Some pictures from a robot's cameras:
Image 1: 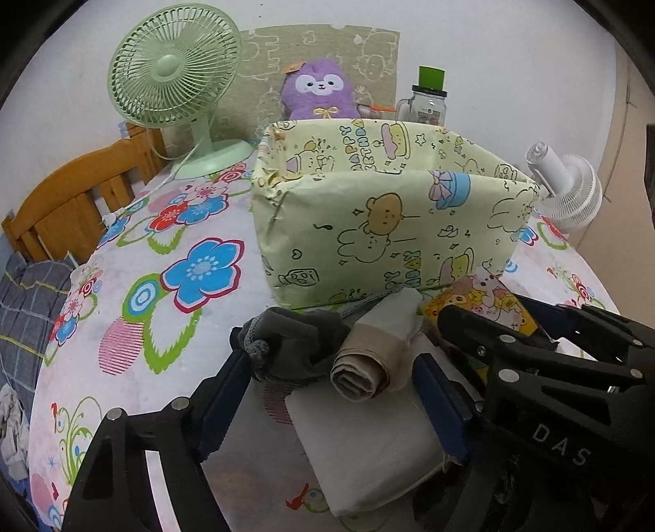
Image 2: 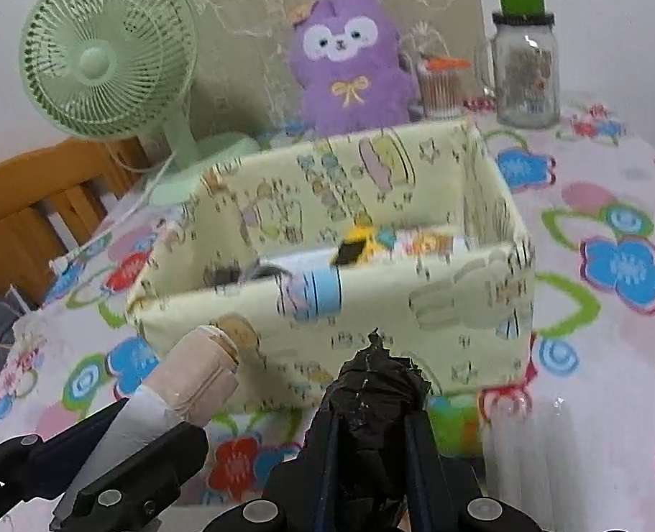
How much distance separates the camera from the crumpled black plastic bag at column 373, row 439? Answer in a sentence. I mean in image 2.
I'd estimate 10.6 centimeters.
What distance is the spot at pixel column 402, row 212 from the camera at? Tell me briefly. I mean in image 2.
Close to 31.8 centimeters.
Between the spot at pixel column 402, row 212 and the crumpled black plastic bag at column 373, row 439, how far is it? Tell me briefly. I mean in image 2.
Around 23.1 centimeters.
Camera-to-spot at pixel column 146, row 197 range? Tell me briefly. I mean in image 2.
55.4 centimeters from the camera.
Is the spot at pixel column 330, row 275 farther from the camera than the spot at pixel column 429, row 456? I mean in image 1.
Yes.
